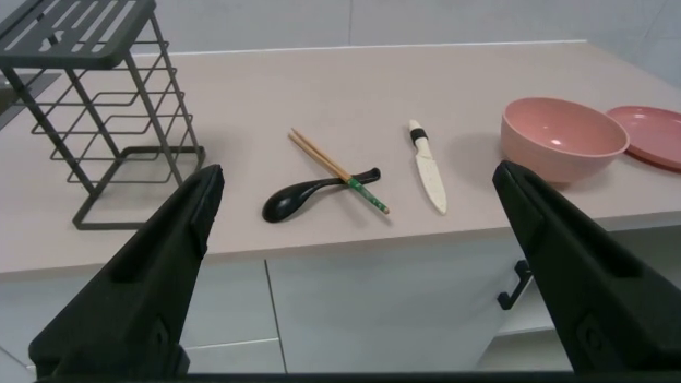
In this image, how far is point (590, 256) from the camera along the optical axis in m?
0.086

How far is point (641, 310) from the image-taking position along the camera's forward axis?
0.231 feet

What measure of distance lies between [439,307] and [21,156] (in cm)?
65.2

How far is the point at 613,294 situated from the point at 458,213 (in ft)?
1.199

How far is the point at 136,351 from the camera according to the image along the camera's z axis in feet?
0.224

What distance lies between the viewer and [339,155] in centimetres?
51.4

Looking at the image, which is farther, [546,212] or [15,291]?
[15,291]

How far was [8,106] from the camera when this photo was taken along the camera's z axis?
61.2 cm

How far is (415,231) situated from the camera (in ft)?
1.327

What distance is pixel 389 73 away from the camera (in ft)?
2.438

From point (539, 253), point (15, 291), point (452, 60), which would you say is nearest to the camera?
point (539, 253)

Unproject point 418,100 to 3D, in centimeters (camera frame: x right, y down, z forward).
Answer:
(14.1, -16.4, 65.0)

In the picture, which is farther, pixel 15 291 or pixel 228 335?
pixel 228 335

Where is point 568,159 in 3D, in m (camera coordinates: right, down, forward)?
(0.262, -0.036, 0.411)

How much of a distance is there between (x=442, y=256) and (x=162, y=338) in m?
0.412

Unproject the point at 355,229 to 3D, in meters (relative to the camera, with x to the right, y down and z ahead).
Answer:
(0.017, 0.043, 0.406)

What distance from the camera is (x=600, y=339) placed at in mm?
78

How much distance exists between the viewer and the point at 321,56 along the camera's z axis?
2.661ft

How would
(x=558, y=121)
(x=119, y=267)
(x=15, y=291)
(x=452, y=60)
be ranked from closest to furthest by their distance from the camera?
(x=119, y=267) < (x=15, y=291) < (x=558, y=121) < (x=452, y=60)

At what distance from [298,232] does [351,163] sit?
0.147 meters

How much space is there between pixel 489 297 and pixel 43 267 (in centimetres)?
57.6

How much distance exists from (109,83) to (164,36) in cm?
17.6

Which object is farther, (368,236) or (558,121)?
(558,121)
